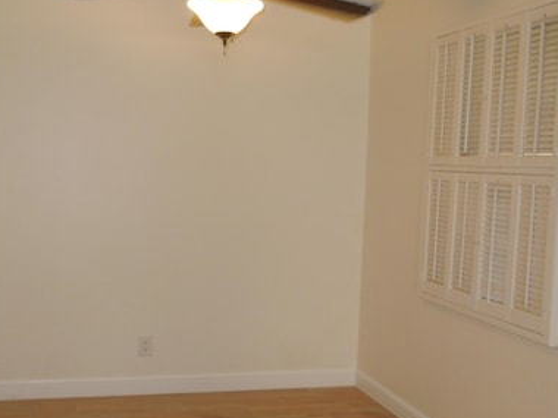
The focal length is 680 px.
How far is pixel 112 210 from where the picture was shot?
13.0 feet

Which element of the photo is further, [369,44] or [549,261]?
[369,44]

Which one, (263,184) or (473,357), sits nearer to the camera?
(473,357)

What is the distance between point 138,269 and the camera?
4.03 meters

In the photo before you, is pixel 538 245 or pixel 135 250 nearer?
pixel 538 245

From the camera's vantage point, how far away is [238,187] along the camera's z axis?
4.19 meters

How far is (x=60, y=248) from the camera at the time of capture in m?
3.88

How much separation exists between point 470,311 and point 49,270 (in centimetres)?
233

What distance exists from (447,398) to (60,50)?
284cm

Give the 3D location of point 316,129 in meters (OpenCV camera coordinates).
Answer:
(0.23, -0.50, 4.33)

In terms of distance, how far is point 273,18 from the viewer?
4197 mm

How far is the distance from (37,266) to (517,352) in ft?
8.51

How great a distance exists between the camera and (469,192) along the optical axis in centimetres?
334

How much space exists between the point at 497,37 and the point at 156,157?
1.97m

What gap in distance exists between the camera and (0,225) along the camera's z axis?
377cm

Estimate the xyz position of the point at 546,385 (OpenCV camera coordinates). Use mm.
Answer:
(1096, 726, 2882)

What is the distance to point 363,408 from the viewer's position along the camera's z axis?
4080 mm

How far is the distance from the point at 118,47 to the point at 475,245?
2.26 meters

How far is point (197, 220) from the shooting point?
13.5 ft

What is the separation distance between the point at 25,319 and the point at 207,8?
2.35m

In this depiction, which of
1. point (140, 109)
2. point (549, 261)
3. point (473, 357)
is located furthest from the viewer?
point (140, 109)

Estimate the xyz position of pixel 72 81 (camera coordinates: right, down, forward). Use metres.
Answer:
(-1.20, -0.74, 3.83)

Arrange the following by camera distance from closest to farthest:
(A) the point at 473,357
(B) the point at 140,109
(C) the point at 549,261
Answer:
(C) the point at 549,261, (A) the point at 473,357, (B) the point at 140,109
